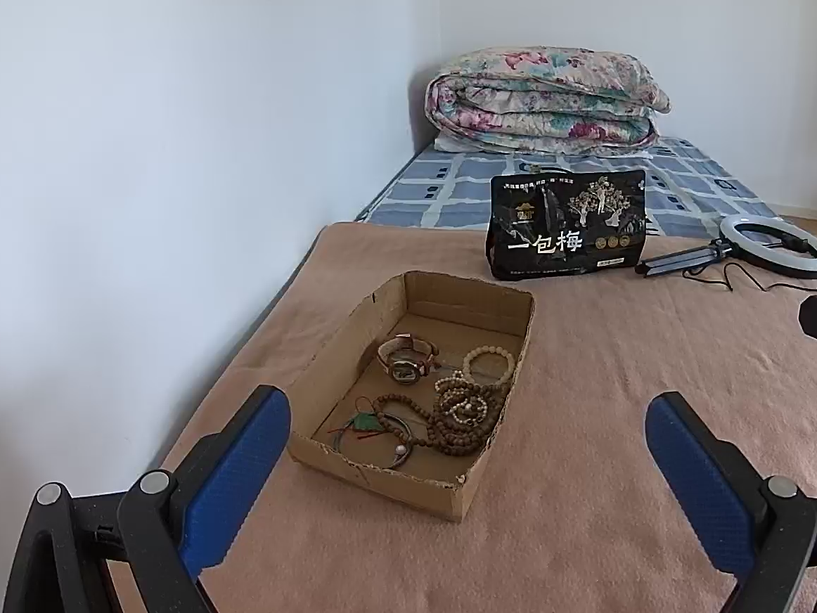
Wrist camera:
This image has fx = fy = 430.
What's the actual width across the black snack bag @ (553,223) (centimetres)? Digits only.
14.7
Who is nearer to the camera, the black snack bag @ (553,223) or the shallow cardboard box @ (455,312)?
shallow cardboard box
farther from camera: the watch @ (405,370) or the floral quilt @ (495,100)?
floral quilt
